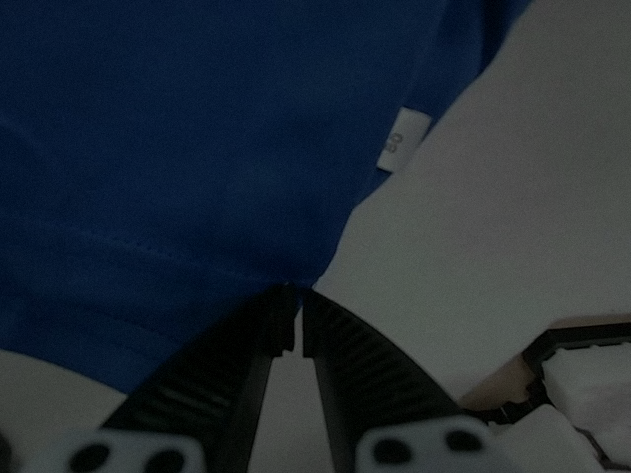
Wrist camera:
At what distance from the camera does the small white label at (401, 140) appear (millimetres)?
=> 112
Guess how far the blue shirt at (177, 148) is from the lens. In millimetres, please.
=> 107
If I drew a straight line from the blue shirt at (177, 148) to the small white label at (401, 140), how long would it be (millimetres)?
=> 55
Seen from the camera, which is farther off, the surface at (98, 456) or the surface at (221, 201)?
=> surface at (221, 201)
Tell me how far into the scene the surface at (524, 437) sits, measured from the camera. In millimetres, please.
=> 172
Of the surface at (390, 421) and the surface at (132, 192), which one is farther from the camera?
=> surface at (132, 192)
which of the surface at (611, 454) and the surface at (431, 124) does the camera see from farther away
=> surface at (611, 454)
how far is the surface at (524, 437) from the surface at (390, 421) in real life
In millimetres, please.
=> 120
